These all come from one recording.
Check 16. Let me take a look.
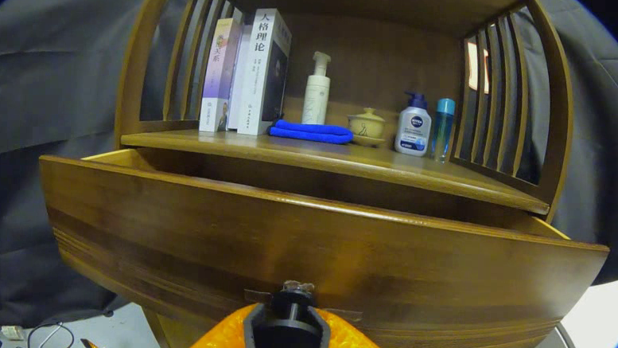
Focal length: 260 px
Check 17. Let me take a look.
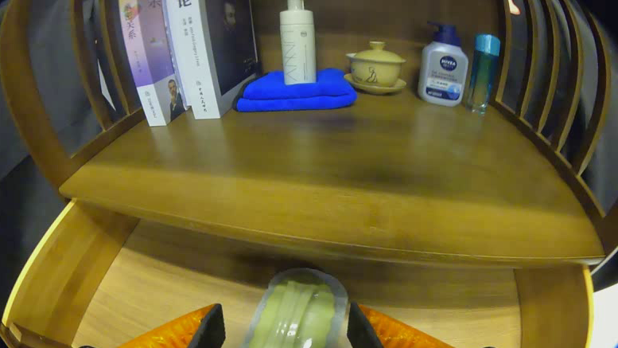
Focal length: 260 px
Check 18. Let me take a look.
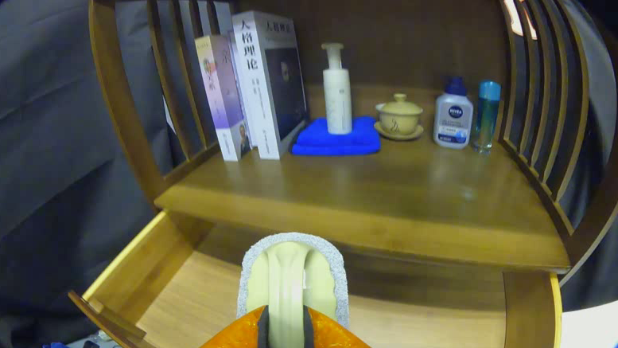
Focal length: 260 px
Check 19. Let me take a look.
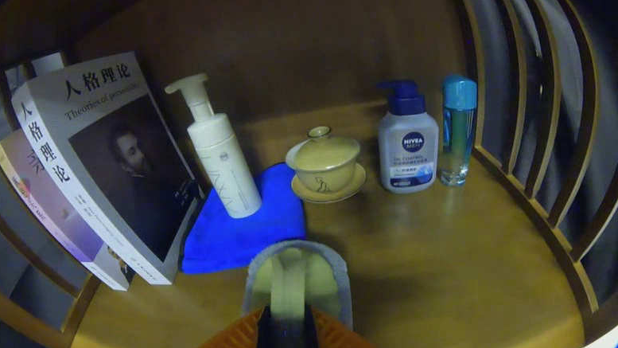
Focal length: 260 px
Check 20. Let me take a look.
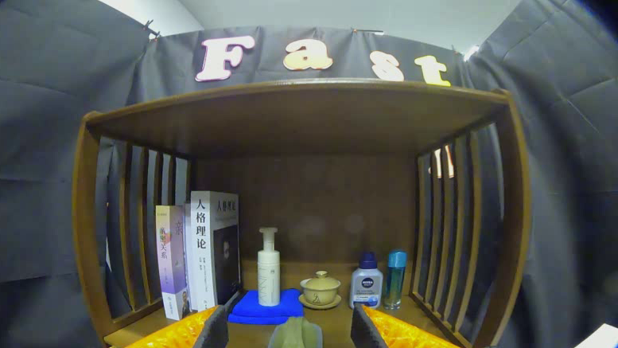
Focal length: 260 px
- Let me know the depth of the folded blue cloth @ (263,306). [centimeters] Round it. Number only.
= 41
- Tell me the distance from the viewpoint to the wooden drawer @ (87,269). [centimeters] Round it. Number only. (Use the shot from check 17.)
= 19
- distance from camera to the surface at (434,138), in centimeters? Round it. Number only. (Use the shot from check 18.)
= 41
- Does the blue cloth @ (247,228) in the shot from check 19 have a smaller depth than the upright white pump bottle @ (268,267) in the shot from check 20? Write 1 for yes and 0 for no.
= 1
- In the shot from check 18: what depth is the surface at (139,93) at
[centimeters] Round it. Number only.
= 69
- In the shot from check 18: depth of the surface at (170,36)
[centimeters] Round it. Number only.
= 32
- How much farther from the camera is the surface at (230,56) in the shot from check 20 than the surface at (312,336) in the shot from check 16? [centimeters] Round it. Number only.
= 107
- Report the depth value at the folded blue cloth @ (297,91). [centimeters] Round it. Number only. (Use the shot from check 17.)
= 28
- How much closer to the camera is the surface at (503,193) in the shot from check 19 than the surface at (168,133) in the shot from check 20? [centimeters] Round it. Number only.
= 13
